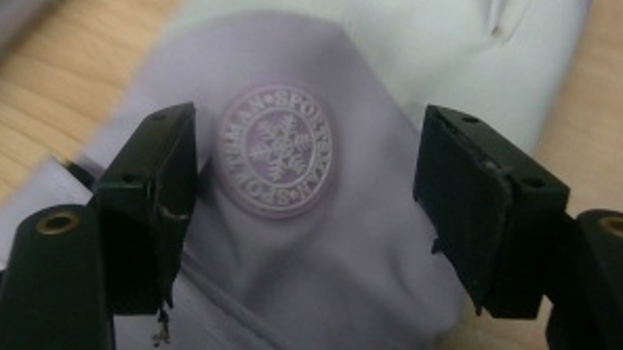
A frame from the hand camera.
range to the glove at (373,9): 6 inches.
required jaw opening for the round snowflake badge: 1 inch.
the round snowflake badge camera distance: 5 inches.
